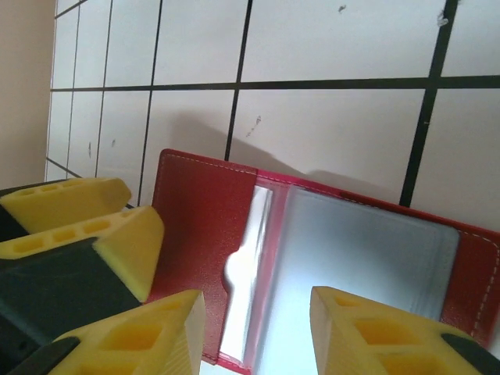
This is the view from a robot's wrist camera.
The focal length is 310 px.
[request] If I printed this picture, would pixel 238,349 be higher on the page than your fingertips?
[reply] no
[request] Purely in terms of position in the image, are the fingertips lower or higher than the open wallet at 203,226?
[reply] lower
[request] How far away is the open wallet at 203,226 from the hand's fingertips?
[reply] 2.7 in
